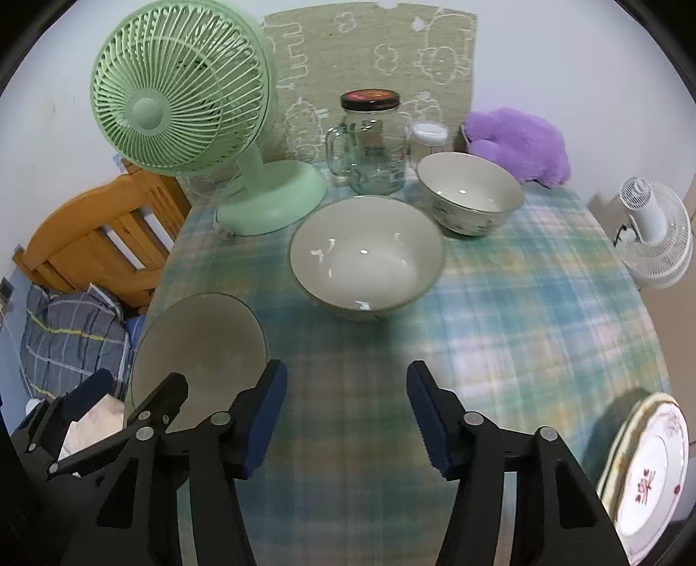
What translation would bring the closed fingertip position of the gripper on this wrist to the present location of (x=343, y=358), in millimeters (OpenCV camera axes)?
(-3, 16, 100)

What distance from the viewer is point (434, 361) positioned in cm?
21.8

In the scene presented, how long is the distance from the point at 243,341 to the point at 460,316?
0.629 feet

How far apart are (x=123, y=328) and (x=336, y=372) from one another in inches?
30.35

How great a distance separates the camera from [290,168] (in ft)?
1.245

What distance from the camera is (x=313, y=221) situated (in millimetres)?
232

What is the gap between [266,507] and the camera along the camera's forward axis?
0.161 meters

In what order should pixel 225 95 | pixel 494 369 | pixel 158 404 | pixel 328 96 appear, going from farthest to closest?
pixel 328 96, pixel 494 369, pixel 225 95, pixel 158 404

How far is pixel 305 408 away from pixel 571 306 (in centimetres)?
30.2

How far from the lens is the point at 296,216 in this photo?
1.097 feet

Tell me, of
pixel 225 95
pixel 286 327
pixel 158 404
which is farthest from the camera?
pixel 286 327

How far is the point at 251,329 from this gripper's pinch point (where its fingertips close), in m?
0.084

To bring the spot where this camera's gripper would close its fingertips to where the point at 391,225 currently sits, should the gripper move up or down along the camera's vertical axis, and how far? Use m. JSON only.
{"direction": "up", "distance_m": 0.104}

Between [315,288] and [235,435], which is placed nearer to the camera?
[235,435]

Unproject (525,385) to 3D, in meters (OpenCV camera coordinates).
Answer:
(0.161, 0.078, 0.192)

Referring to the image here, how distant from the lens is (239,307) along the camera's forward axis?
0.185 m

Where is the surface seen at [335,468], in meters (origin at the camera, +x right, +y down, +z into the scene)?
(-0.008, 0.132, 0.178)

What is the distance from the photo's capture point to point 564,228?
28.9 centimetres

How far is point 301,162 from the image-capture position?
15.16 inches

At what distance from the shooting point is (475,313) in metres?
0.238

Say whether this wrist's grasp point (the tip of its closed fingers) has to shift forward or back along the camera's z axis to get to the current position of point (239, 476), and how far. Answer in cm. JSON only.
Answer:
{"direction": "back", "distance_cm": 7.0}

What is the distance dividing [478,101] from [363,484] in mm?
540

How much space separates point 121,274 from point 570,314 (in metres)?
0.987

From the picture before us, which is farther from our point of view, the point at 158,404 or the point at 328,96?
the point at 328,96

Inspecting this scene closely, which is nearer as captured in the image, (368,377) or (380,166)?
(368,377)

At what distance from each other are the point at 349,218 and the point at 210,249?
0.674 ft

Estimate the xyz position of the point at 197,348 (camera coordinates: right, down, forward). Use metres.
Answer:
(-0.127, 0.043, 0.202)
